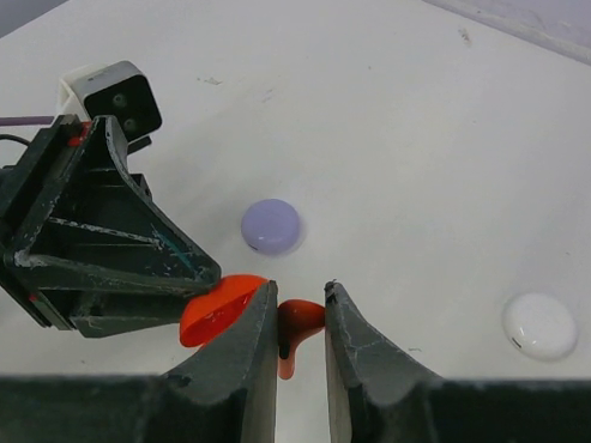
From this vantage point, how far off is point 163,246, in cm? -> 20.9
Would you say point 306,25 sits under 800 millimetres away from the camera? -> yes
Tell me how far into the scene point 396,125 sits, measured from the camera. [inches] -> 18.4
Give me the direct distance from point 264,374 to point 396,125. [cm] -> 42.1
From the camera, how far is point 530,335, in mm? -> 320
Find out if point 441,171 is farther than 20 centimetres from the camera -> yes
